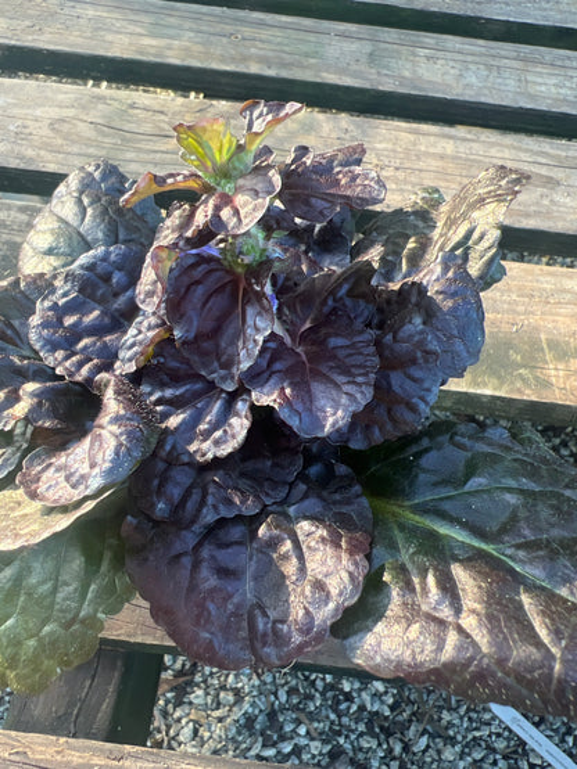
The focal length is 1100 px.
how long the crinkled leaf @ (257, 574) is?
3.5 inches
Give the depth of the crinkled leaf @ (257, 574) relative to the camera.
16.7 inches
